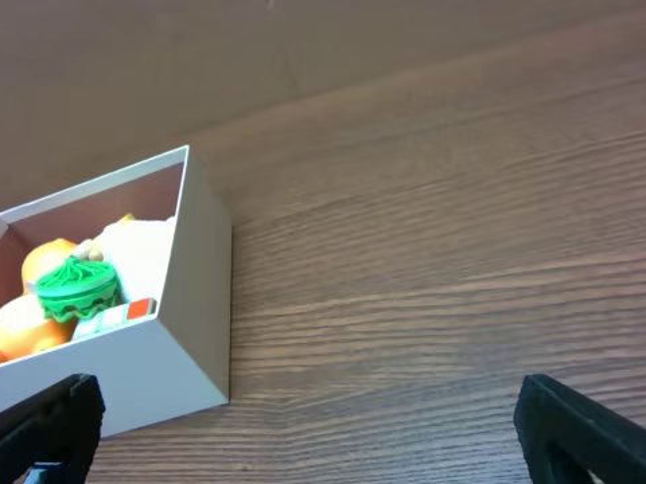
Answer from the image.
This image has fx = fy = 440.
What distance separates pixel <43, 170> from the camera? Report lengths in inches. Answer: Around 27.2 inches
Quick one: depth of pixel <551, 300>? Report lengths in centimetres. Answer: Around 27.3 centimetres
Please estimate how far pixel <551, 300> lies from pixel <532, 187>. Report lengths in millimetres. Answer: Around 112 millimetres
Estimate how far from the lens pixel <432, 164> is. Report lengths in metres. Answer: Around 0.408 metres
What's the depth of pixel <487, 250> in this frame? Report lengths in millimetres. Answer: Around 315 millimetres
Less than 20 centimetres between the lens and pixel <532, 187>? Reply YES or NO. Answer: NO
